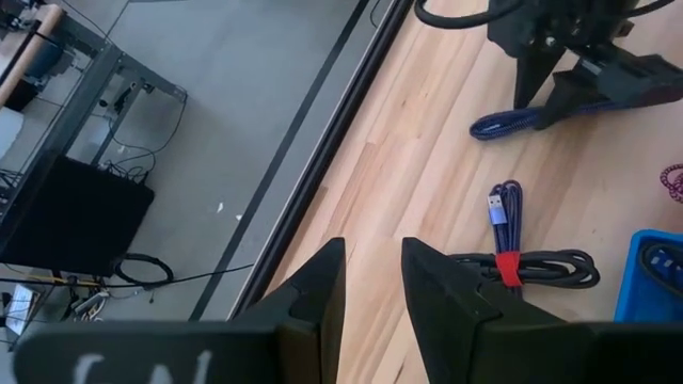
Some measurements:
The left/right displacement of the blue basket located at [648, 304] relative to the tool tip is twenty centimetres to the right.
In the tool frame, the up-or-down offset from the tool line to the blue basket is nine centimetres down.
